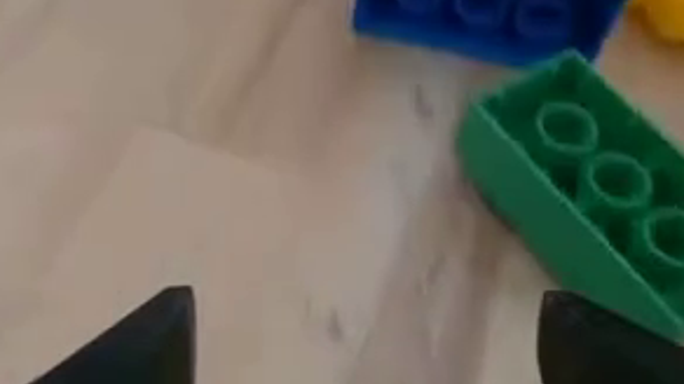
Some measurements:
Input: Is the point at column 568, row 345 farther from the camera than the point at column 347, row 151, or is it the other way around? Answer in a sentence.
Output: Given the point at column 568, row 345 and the point at column 347, row 151, the farther one from the lens is the point at column 347, row 151.
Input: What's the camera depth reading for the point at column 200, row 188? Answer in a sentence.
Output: The camera is separated from the point at column 200, row 188 by 17.1 centimetres.
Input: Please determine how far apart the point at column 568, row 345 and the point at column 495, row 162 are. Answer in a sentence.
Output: Going straight from the point at column 568, row 345 to the point at column 495, row 162 covers 7.1 centimetres.
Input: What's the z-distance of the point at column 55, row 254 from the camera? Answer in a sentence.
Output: The estimated depth of the point at column 55, row 254 from the camera is 15.9 centimetres.
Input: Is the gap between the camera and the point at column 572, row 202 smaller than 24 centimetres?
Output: Yes
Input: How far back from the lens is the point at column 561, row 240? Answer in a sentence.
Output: From the lens, the point at column 561, row 240 is about 15.5 centimetres away.
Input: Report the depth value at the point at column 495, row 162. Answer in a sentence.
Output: The point at column 495, row 162 appears at a camera distance of 16.3 centimetres.
